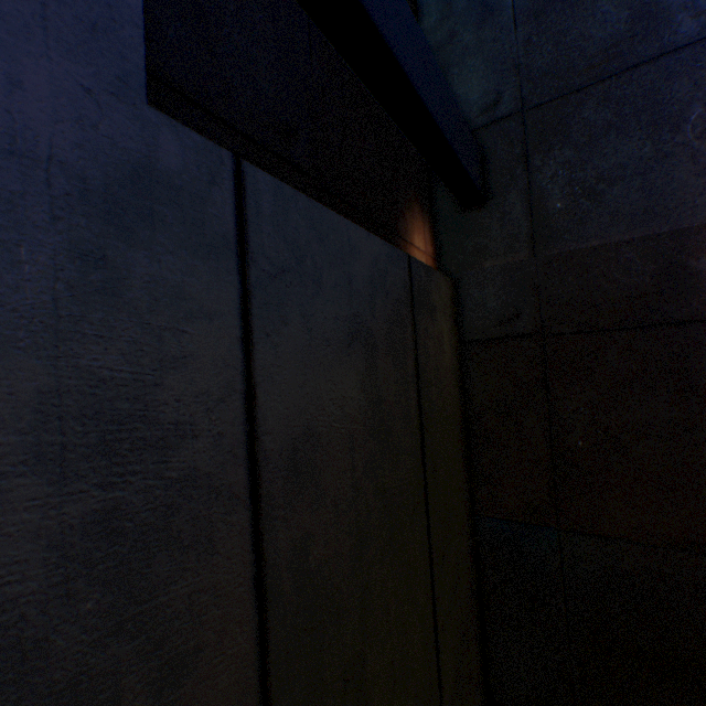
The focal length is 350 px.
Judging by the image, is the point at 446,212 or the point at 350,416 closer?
the point at 350,416

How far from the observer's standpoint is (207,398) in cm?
67

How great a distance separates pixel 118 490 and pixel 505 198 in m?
2.15

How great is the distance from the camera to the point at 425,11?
222 centimetres

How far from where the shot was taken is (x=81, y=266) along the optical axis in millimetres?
515

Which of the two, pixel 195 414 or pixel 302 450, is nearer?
pixel 195 414

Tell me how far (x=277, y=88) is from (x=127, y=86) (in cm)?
60

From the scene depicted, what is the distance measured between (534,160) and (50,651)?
243cm

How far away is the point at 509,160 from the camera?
6.41ft

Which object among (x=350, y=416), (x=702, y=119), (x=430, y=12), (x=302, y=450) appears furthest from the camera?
(x=430, y=12)

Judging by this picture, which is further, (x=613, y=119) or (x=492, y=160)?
(x=492, y=160)

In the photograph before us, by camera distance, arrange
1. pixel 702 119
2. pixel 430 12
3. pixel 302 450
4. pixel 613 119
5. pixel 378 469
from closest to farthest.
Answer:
pixel 302 450 < pixel 378 469 < pixel 702 119 < pixel 613 119 < pixel 430 12

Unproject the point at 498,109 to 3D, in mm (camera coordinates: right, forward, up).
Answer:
(816, 1985, 1368)

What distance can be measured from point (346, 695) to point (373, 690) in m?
0.16

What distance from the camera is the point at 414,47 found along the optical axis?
117 centimetres

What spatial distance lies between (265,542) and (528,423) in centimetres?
161

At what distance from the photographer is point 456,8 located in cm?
211

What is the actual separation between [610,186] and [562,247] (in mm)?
330

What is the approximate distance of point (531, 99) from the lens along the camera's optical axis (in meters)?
1.89

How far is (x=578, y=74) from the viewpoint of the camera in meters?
1.78

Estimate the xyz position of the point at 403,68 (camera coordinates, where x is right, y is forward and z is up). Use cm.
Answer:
(15, 107, 86)

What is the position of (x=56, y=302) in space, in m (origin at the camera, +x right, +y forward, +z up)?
(-0.41, 0.49, 0.07)

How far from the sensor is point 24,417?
0.45 m
